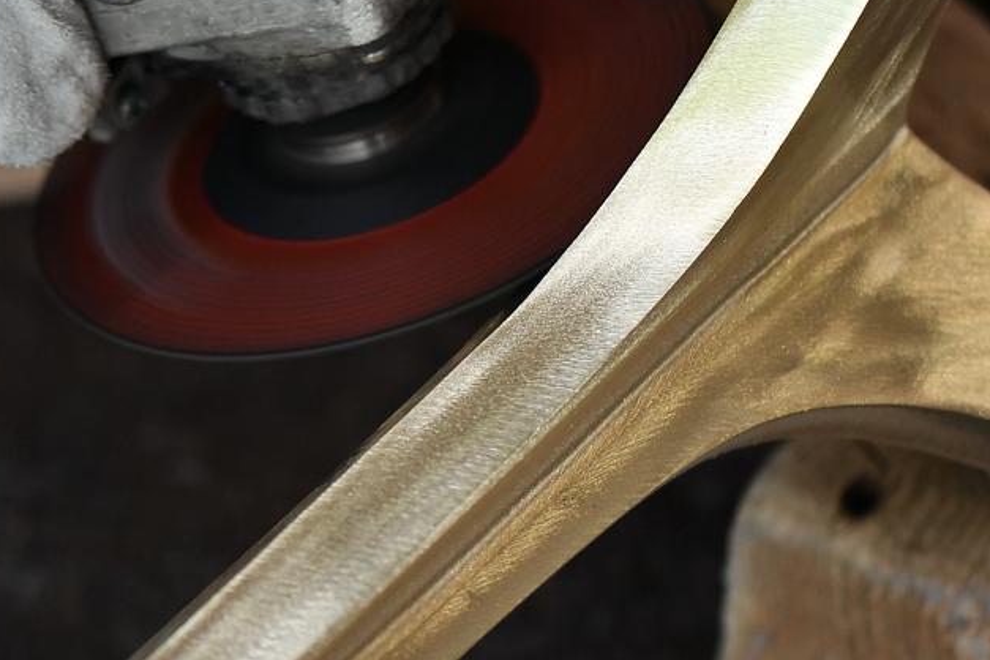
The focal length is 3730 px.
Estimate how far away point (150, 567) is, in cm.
80.4
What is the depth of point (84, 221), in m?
0.697
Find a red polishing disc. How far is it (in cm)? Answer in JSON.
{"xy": [460, 248], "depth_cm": 64.7}
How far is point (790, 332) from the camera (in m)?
0.614
